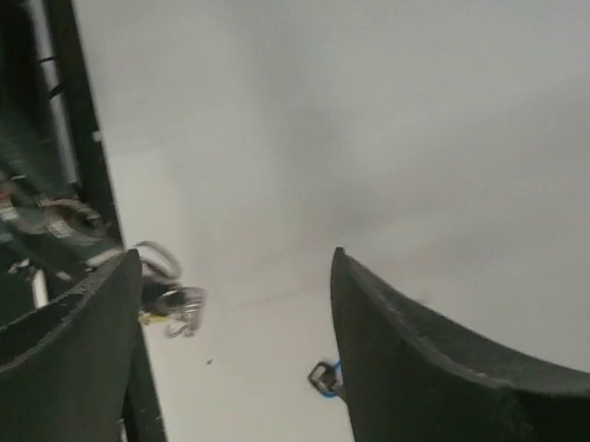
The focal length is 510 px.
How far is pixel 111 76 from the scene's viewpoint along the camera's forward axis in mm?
549

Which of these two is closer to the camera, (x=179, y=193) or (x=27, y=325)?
(x=27, y=325)

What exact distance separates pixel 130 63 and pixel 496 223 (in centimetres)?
42.5

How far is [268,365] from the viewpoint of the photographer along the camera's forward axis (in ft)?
1.560

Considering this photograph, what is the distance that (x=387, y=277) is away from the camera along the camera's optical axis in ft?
1.665

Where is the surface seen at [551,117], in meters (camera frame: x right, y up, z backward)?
(0.271, 0.111, -0.569)

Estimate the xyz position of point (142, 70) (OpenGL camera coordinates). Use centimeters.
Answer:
(-17.2, 17.0, -55.4)

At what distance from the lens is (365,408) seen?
109 mm

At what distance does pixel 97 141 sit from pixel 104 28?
0.142 m

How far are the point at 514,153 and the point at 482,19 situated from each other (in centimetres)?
16.6

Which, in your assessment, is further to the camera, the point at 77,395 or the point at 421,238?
the point at 421,238

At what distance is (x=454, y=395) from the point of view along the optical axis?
0.066 m

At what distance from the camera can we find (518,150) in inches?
21.88

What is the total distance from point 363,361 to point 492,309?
1.429 ft

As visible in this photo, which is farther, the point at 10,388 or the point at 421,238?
the point at 421,238

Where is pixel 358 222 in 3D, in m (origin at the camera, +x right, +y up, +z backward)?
(0.062, -0.001, -0.521)

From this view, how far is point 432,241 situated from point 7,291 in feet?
1.374

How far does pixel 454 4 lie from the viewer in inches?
23.77

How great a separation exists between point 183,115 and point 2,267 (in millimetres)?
242

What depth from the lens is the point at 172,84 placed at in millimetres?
551

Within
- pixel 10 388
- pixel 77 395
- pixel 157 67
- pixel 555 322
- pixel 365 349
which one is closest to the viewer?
pixel 10 388

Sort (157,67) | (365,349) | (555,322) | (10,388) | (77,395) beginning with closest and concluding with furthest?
(10,388), (77,395), (365,349), (555,322), (157,67)

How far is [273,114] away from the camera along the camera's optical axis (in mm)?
549
